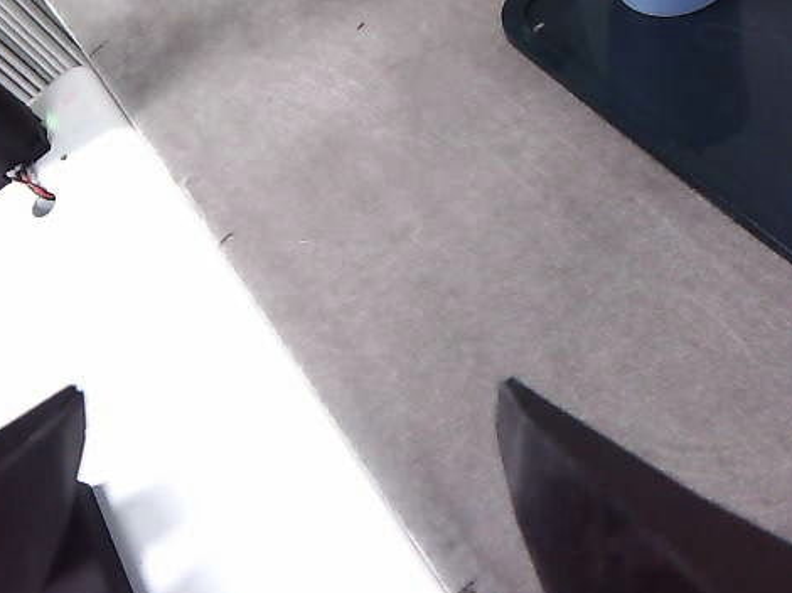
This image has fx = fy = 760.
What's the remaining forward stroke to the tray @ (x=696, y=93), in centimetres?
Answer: 25 centimetres
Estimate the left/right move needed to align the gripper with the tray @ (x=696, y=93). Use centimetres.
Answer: 19 centimetres to the right
